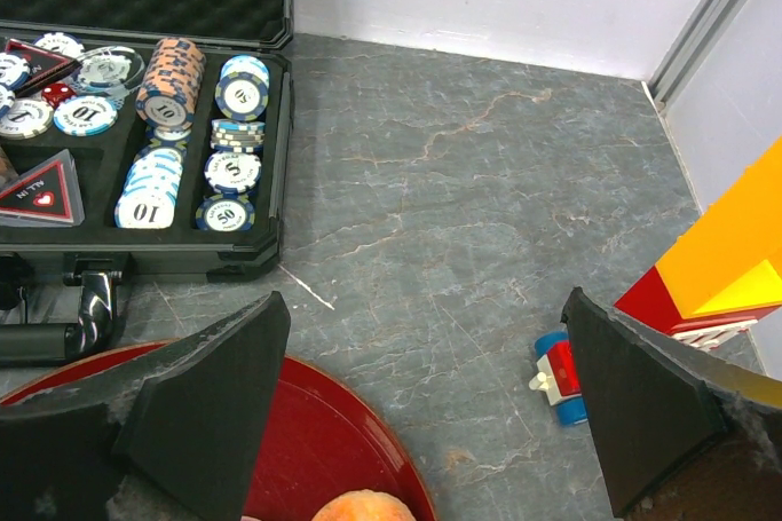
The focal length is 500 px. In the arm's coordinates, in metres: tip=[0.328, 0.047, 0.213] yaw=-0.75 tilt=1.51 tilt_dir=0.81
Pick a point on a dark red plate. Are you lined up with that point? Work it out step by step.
Dark red plate: at (331, 452)
Spot straight below the gripper: (378, 456)
Error right in the picture: about -0.028 m
Error up in the picture: about 0.001 m
Picture right, in the arm's axes = (cos(yaw), sin(yaw)) = (cos(-0.75), sin(-0.75)) = (0.732, -0.682)
Picture up, in the arm's axes = (-sin(yaw), cos(yaw)) = (0.682, 0.732)
Move = error right * picture right + error up * picture up = -0.028 * (0.732, -0.682) + 0.001 * (0.682, 0.732) = (-0.020, 0.020) m
Goal = tip + move = (0.328, 0.047) + (-0.020, 0.020) = (0.308, 0.067) m
Distance to move = sqrt((-0.020)^2 + 0.020^2) = 0.028 m
Lined up (within 0.02 m)? 0.028 >= 0.02, so no
